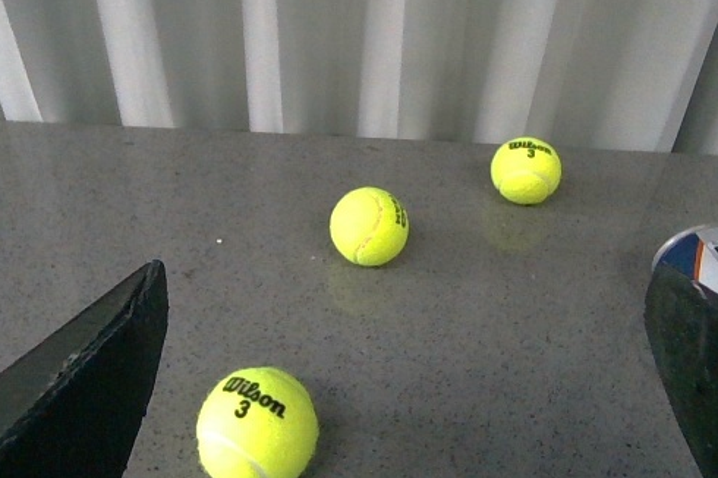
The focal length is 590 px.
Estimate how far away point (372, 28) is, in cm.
64.2
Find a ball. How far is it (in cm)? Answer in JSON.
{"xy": [258, 430], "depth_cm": 30.6}
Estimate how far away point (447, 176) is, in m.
0.643
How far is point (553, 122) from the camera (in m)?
0.715
